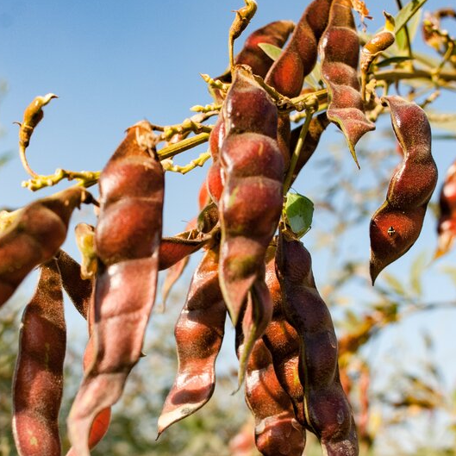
From the viewpoint of this photo, the curled dry pod @ (x=111, y=320) is 17cm away.
From where the picture was taken, the reddish-purple pod @ (x=248, y=189) is about 17cm away.
The spot at pixel (x=121, y=181) sits 18cm from the camera.
The spot at pixel (x=127, y=238) is at a depth of 17cm.
The range from the camera to the spot at pixel (x=117, y=190) is 18cm.
Relative to the camera, the spot at pixel (x=39, y=327) sits at a depth of 20cm.
